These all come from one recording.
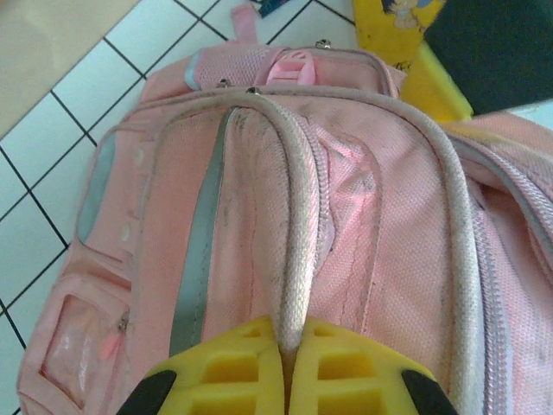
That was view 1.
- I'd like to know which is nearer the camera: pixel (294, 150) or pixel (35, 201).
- Pixel (294, 150)
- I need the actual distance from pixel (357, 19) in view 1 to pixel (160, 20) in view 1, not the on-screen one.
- 9.9 inches
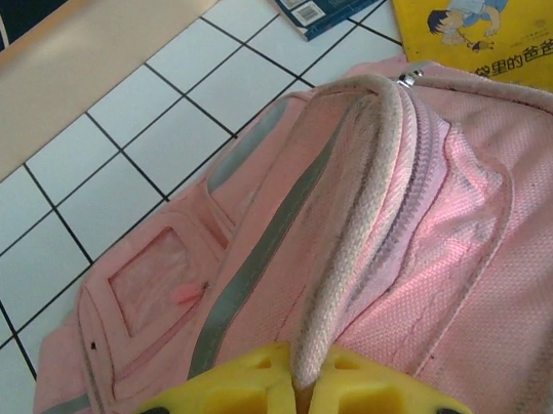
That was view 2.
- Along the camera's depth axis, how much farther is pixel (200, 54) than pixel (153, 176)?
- 2.9 inches
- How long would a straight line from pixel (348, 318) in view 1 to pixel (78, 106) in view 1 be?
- 18.0 inches
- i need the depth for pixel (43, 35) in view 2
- 17.8 inches
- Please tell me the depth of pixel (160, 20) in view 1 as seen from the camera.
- 17.1 inches
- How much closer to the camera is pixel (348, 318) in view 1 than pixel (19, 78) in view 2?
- 14.0 inches
